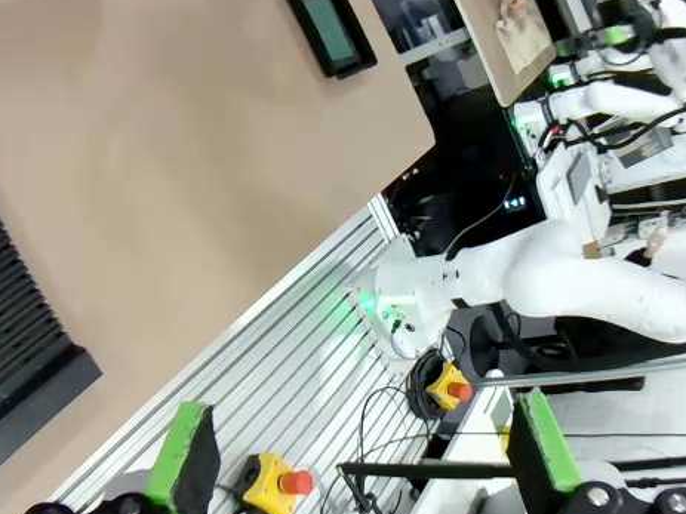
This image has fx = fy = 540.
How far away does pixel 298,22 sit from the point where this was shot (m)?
0.823 metres
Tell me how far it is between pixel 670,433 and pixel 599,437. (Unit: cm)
46.9 centimetres
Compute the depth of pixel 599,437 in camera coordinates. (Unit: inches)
116.6 inches
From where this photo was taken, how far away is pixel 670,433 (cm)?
277.9 centimetres
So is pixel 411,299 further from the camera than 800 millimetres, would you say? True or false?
true
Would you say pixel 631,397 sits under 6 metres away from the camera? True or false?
true
